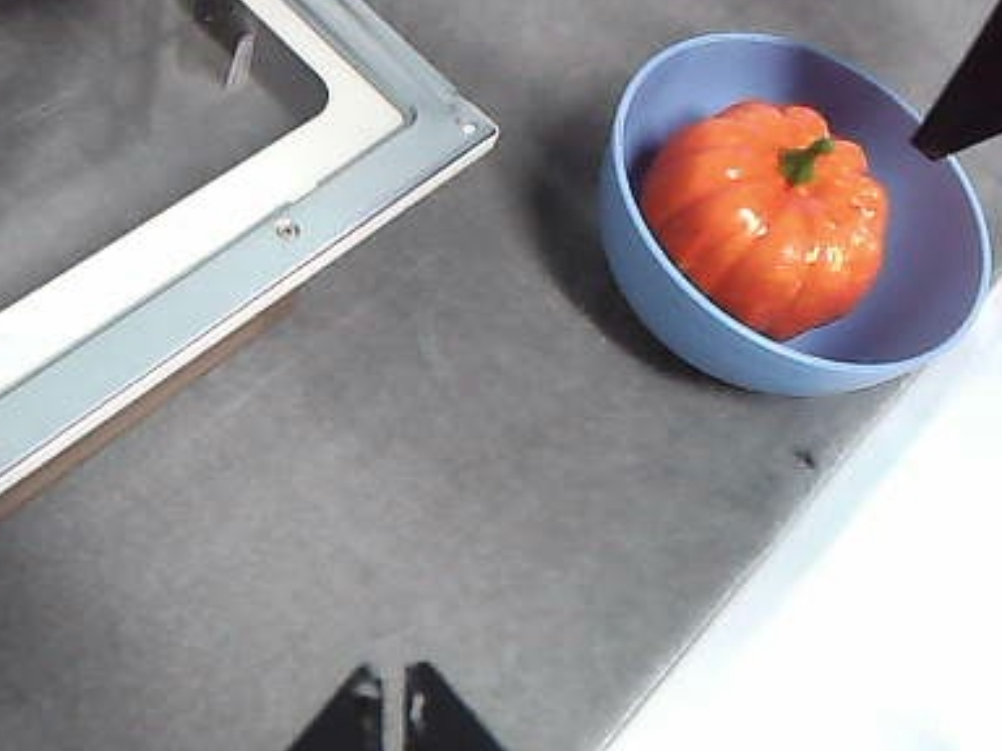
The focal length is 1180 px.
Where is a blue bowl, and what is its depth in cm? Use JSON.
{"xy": [925, 298], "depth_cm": 40.9}
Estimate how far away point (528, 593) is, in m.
0.365
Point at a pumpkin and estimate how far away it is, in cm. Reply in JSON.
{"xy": [768, 209], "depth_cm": 38.7}
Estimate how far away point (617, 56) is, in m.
0.484
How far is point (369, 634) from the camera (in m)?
0.346
